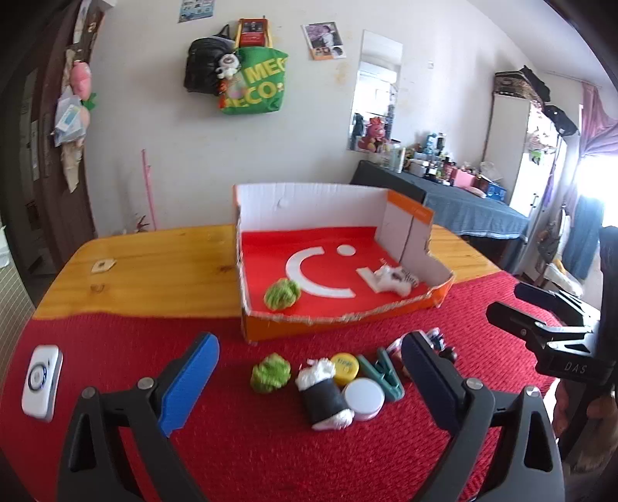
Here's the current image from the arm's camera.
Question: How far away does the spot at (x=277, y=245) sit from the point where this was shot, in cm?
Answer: ~41.3 centimetres

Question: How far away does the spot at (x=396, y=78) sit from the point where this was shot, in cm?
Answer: ~113.0 centimetres

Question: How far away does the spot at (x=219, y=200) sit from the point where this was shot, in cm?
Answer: ~137.9 centimetres

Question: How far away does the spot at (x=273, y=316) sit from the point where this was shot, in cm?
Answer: ~21.5 centimetres

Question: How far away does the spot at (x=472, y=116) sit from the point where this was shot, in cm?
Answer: ~132.4 centimetres

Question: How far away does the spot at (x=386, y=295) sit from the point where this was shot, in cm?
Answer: ~32.2 centimetres

